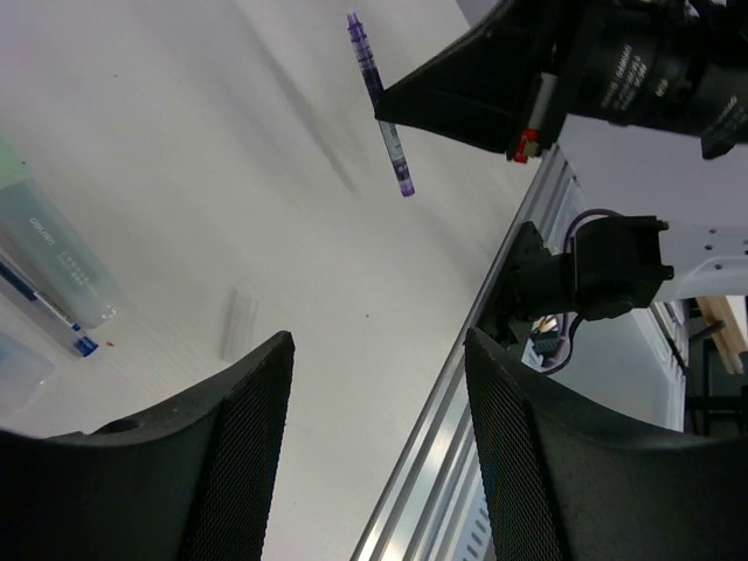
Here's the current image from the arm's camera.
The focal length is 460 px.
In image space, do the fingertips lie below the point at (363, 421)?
no
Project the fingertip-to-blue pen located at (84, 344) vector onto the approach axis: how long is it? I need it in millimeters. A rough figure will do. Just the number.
36
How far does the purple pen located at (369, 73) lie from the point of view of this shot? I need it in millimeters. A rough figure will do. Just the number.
262
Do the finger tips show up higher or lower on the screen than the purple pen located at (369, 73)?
lower
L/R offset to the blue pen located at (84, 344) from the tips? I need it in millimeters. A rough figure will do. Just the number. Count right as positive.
-142
